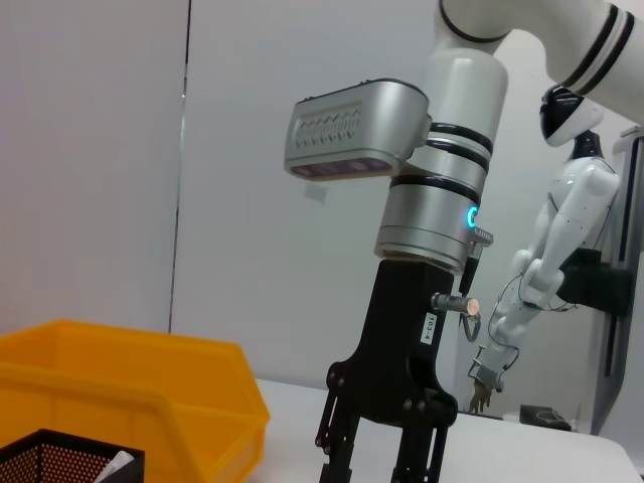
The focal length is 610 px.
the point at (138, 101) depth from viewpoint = 29.7 in.
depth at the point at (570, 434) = 28.6 in.
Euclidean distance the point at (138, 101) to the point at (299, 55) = 8.5 in.
